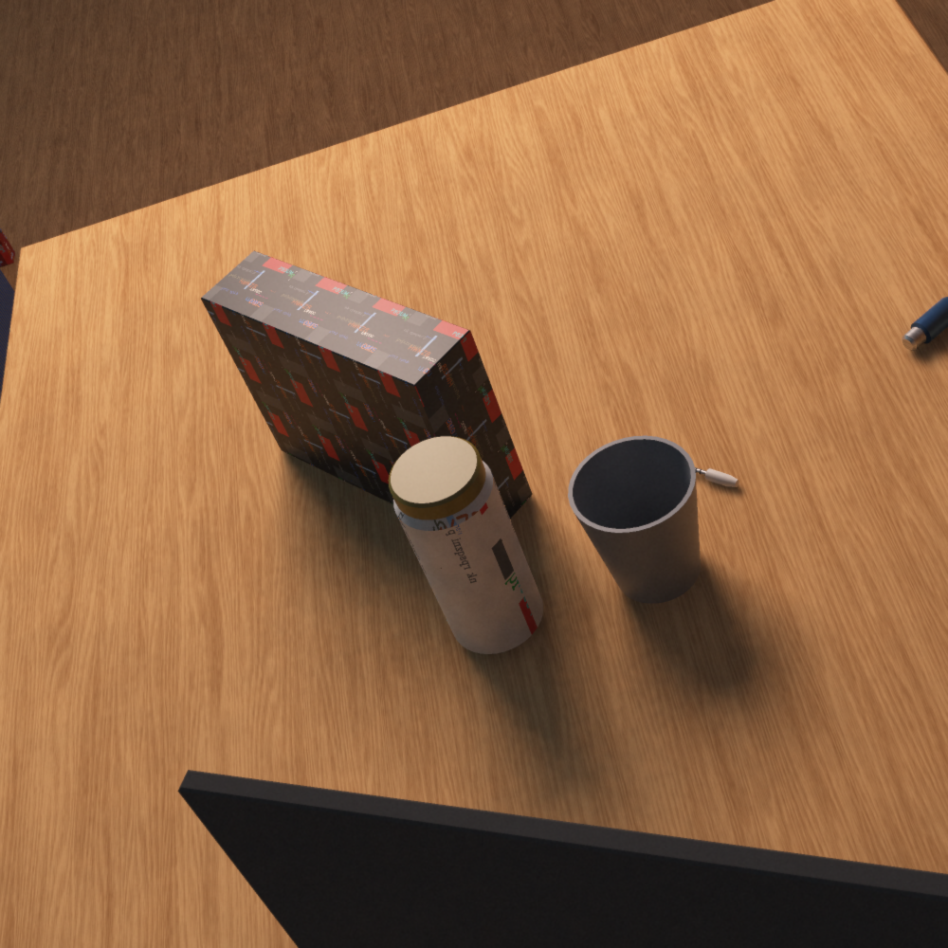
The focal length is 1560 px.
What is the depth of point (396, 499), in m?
0.934
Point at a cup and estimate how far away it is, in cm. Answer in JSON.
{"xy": [637, 499], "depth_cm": 103.1}
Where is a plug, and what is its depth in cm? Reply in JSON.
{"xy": [719, 477], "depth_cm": 106.6}
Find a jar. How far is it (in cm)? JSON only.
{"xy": [465, 544], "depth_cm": 94.4}
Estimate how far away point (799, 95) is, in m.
1.354
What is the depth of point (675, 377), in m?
1.157
